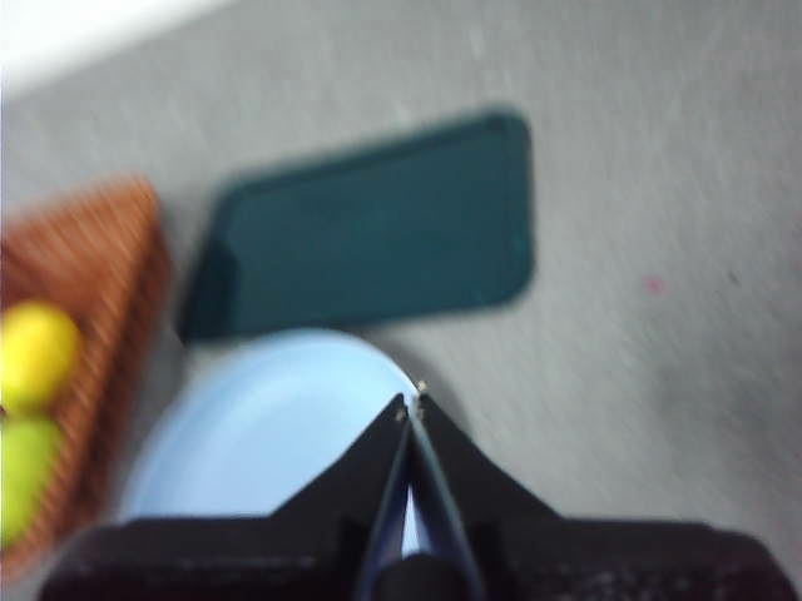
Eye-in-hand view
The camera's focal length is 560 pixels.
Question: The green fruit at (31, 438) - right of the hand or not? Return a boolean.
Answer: false

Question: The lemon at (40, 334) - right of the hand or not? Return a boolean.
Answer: false

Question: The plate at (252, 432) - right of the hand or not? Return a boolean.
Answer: false

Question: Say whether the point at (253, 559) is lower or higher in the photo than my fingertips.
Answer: lower

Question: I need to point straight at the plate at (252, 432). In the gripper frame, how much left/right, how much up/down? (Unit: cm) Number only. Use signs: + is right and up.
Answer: [-10.1, -13.8]

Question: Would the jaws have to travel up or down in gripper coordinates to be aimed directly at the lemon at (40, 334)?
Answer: down

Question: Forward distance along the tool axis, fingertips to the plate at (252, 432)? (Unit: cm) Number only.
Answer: 20.1

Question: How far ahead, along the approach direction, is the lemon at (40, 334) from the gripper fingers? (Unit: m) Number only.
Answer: 0.268

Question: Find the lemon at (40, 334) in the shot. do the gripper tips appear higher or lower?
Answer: lower

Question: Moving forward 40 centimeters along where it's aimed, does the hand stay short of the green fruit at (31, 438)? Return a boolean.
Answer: false

